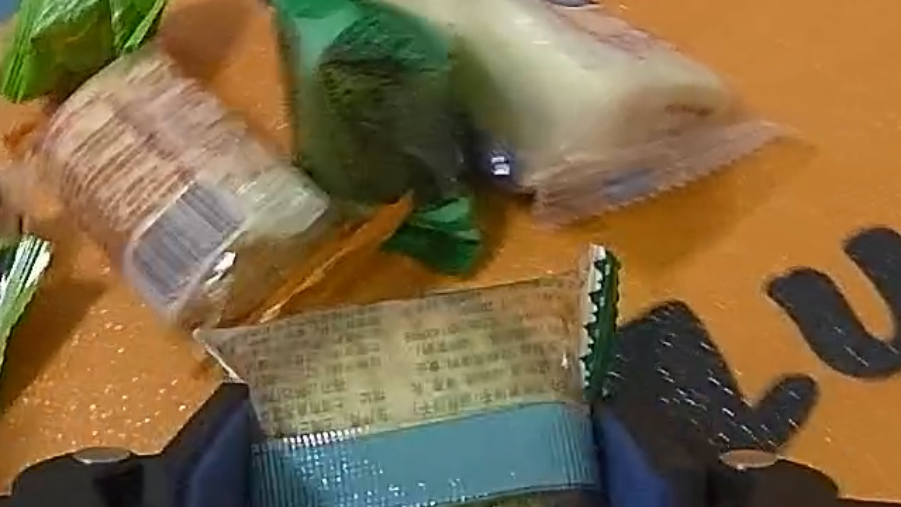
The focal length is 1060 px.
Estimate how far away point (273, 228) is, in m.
0.189
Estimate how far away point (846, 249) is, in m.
0.183
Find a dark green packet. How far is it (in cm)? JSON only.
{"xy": [368, 71], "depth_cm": 18.9}
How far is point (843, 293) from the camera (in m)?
0.177
